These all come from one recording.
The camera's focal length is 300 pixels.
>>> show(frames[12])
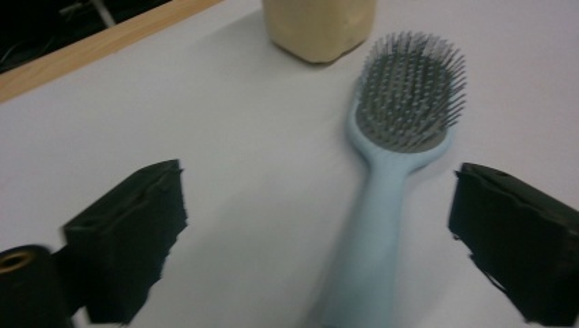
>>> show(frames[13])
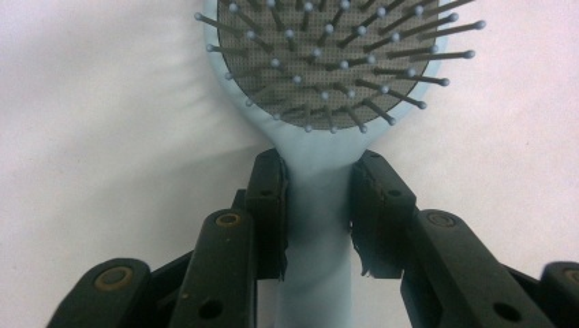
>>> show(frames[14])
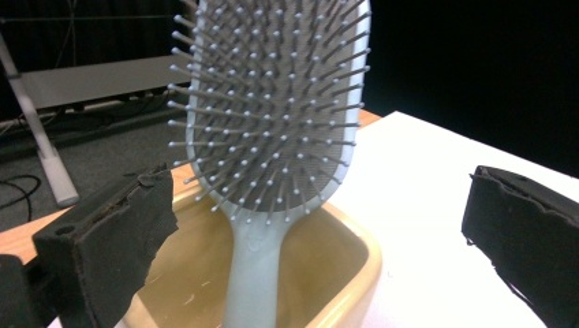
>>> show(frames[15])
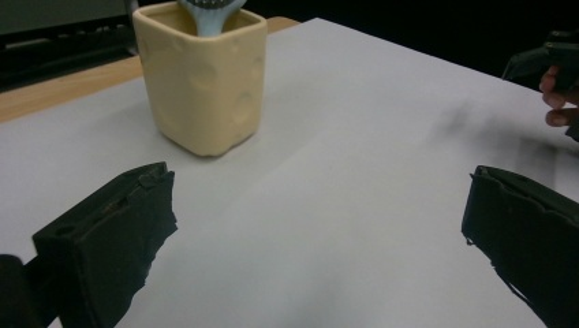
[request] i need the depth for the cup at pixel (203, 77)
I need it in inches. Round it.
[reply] 8
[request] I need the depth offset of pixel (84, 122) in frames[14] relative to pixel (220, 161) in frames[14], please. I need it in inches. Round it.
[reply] 60
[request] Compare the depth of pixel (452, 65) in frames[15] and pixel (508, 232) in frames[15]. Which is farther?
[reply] pixel (452, 65) in frames[15]
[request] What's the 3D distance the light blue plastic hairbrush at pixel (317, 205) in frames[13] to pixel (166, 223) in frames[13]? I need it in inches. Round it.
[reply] 2
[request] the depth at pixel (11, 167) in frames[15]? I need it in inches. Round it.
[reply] 9
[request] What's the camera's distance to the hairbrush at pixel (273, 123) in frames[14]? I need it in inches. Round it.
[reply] 4
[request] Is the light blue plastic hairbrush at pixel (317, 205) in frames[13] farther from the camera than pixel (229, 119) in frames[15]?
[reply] no
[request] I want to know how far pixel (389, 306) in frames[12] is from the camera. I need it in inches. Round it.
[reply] 6
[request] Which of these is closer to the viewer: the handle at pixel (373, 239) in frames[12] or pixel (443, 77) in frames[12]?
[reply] handle at pixel (373, 239) in frames[12]
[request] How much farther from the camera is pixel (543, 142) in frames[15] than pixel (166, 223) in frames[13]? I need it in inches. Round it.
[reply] 10
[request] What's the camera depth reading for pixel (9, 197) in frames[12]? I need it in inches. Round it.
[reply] 8
